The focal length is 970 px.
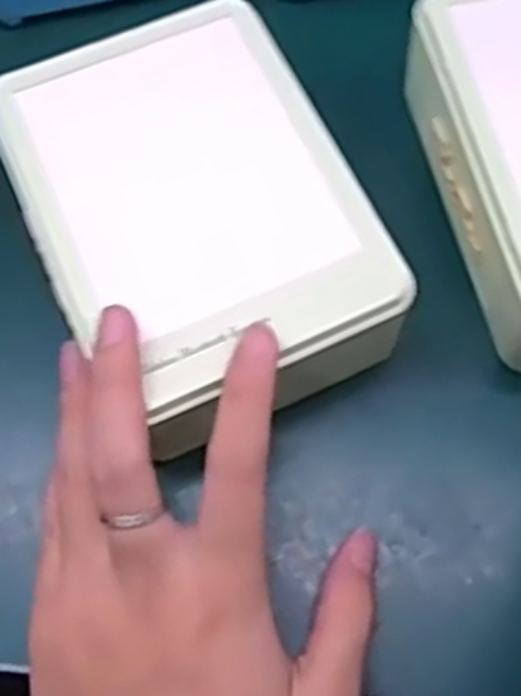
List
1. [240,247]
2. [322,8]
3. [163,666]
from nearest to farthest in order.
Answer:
[163,666] → [240,247] → [322,8]

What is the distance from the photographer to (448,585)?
1.068 ft

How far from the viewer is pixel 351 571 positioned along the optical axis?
1.031 ft

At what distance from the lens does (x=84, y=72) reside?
344 mm

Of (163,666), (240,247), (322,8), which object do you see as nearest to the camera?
(163,666)

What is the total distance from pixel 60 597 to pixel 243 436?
0.249ft

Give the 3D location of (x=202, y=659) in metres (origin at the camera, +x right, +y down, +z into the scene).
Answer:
(-0.016, 0.087, 0.285)

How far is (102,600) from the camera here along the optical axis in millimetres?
297

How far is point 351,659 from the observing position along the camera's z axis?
30.0 centimetres

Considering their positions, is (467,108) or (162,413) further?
(467,108)

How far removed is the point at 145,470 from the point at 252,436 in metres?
0.032

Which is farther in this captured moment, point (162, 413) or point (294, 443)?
point (294, 443)

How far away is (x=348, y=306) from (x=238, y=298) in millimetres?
35

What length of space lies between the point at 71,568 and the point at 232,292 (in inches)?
3.81

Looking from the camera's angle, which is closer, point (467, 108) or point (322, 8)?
point (467, 108)

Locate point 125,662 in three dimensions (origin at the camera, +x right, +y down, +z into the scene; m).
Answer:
(-0.038, 0.088, 0.288)

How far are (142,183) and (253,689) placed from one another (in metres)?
0.162

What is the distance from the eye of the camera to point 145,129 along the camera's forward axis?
33.5cm

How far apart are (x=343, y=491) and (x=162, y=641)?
0.271ft

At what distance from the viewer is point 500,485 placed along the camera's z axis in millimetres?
337

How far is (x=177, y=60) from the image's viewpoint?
34.4cm

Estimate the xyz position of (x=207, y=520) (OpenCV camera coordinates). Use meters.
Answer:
(-0.015, 0.050, 0.290)

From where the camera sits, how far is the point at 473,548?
1.081 ft
